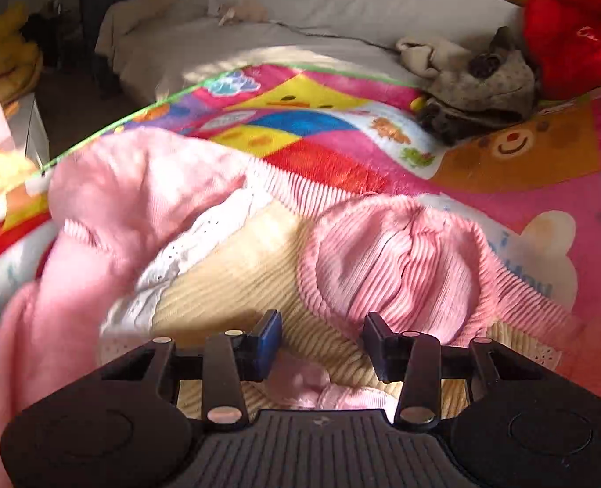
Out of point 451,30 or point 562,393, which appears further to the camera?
point 451,30

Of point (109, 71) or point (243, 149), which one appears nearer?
point (243, 149)

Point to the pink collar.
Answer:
(396, 265)

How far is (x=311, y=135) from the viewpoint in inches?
11.82

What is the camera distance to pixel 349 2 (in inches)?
37.16

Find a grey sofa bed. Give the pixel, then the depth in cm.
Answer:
(273, 33), 108.6 cm

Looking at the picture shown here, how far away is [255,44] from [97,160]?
0.97 meters

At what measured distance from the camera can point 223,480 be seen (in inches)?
1.58

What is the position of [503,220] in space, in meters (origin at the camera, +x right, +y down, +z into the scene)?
(0.176, -0.021, 0.247)

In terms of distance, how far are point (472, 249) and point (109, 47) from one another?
212.2 centimetres

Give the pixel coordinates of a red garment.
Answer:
(597, 24)

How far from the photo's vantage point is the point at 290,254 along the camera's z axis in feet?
0.61

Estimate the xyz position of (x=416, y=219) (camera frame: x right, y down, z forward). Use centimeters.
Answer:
(7.1, -1.5, 19.0)

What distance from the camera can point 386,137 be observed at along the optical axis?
0.37 meters

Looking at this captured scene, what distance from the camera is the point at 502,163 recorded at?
0.935ft

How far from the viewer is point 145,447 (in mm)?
44

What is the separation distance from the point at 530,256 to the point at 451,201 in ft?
0.26

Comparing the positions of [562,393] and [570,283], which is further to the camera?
[570,283]

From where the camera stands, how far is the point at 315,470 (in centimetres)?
4.3

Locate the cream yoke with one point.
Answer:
(237, 278)

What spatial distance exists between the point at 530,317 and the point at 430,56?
0.74m
